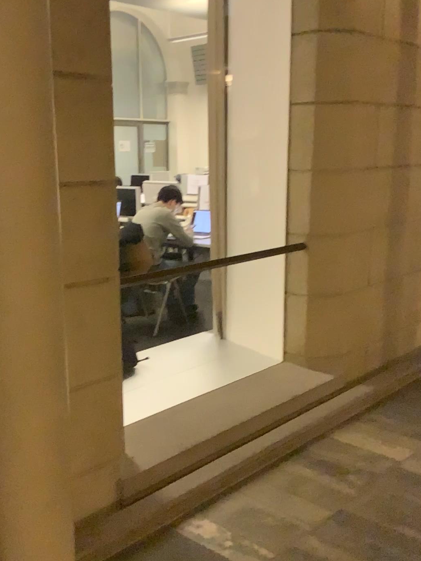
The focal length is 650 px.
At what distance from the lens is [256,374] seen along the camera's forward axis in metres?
4.05

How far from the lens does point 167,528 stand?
260 centimetres

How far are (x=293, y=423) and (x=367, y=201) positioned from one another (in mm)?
1587

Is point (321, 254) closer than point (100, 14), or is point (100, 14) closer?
point (100, 14)

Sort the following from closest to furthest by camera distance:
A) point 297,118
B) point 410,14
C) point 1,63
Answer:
point 1,63, point 297,118, point 410,14

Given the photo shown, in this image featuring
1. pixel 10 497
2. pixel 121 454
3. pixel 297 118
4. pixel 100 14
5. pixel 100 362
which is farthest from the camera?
pixel 297 118

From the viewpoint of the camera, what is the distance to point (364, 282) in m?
4.35

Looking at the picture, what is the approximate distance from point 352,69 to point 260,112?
648 millimetres

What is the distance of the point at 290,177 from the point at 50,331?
2.57 meters

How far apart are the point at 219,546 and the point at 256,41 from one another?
120 inches

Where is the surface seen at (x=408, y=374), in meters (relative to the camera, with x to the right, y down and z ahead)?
(1.31, 0.63, 4.41)

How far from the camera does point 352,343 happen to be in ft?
14.1

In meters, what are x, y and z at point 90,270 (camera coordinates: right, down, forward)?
(-0.46, -0.04, 2.48)

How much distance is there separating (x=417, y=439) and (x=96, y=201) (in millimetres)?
2112

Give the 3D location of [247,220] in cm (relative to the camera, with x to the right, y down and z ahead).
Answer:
(25, -41, 445)

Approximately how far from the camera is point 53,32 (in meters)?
2.25

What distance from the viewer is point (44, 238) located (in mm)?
1716

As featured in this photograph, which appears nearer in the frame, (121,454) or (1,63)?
(1,63)

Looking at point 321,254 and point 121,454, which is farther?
point 321,254

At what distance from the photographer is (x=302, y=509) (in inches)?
109

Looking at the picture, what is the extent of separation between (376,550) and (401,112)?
2.98m

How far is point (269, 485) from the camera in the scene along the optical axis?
9.73 ft

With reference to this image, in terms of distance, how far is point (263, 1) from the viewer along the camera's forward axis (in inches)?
161
